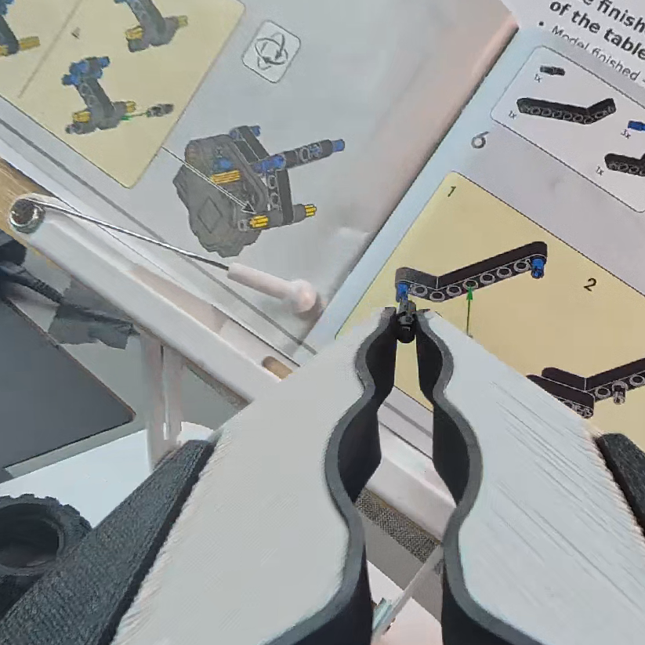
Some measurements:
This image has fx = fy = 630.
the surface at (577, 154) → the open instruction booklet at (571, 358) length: 6.1 cm.
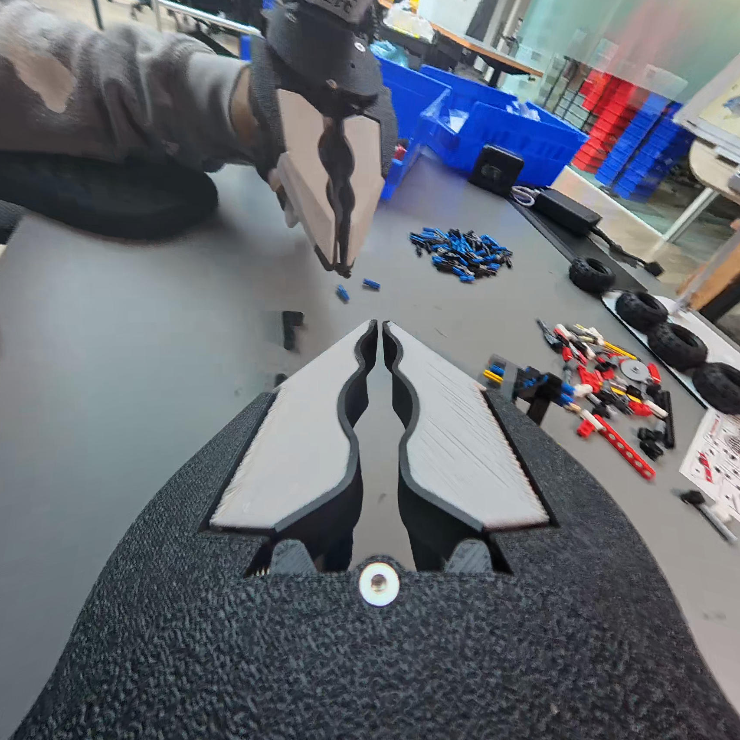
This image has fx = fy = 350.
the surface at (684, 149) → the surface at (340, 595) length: 563.1 cm.
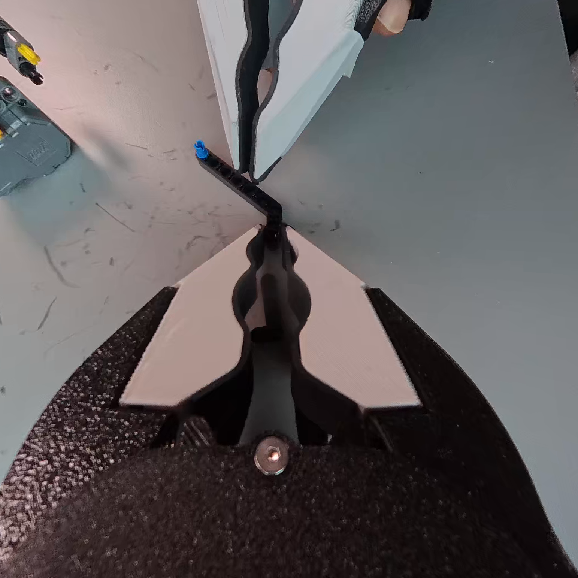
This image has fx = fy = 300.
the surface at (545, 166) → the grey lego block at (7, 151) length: 26.8 cm.
